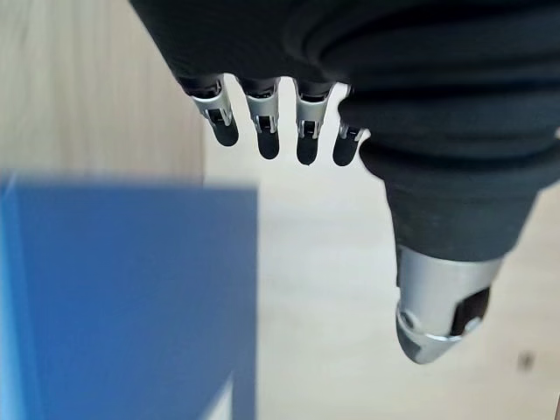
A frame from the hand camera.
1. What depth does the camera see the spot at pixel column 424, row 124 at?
About 47 millimeters.
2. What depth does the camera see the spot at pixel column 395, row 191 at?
About 60 millimeters.
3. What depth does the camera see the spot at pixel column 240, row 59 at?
About 68 millimeters.
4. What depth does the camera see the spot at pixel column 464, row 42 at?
About 38 millimeters.
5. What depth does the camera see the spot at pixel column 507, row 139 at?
About 43 millimeters.
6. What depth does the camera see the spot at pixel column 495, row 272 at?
About 61 millimeters.
